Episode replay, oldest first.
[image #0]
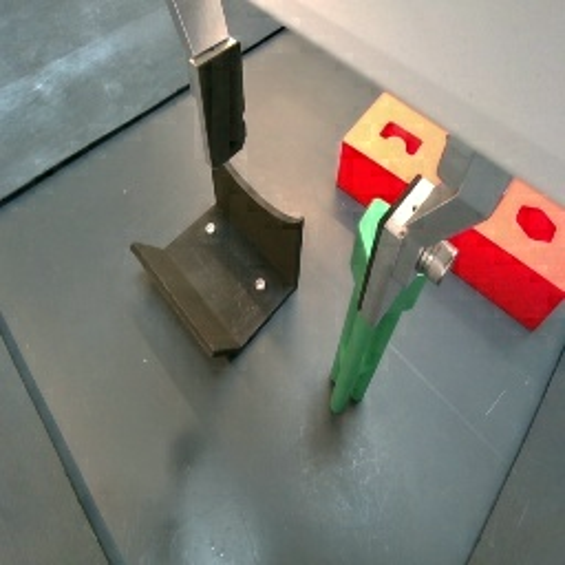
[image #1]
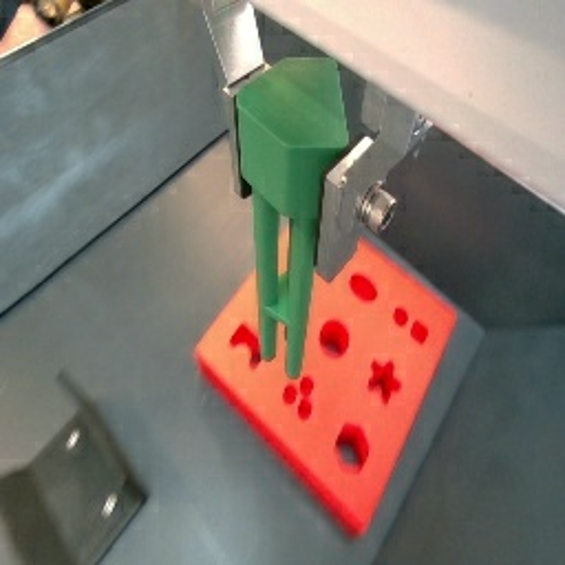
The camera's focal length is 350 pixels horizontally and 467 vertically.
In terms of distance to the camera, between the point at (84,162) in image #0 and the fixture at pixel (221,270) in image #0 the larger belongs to the point at (84,162) in image #0.
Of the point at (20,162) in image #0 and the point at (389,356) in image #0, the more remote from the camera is the point at (20,162) in image #0.
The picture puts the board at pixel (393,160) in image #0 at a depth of 35.3 centimeters.
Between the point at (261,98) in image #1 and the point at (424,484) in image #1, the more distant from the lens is the point at (424,484) in image #1.
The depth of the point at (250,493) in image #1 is 38.4 centimeters.
